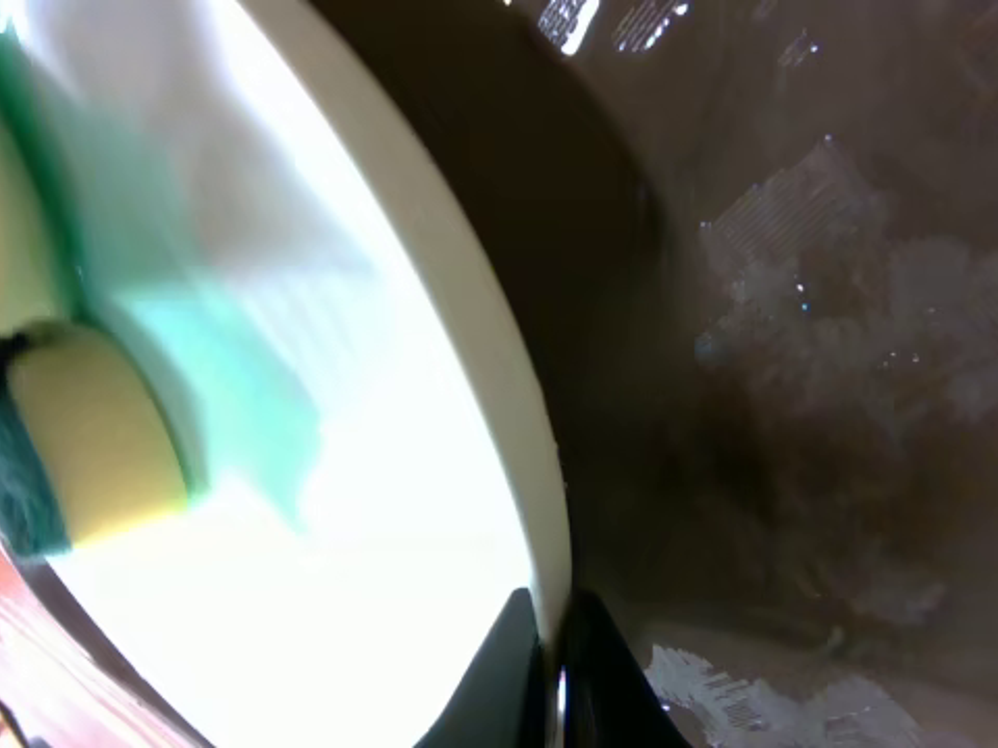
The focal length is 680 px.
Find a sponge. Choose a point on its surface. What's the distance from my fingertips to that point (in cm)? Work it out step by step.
Where the fingertips would meet: pixel (553, 619), depth: about 9.5 cm
Sponge: pixel (77, 391), depth: about 13.3 cm
Ahead = object depth - fingertip depth = 13.3 - 9.5 = 3.8 cm
Right of the fingertips: about -9.5 cm
Down from the fingertips: about -3.1 cm
Straight-line distance = sqrt(ahead^2 + right^2 + down^2) = sqrt(3.8^2 + (-9.5)^2 + (-3.1)^2) = 10.7 cm
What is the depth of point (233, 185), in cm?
9.9
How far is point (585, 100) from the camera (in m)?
0.073
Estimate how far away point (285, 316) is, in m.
0.106
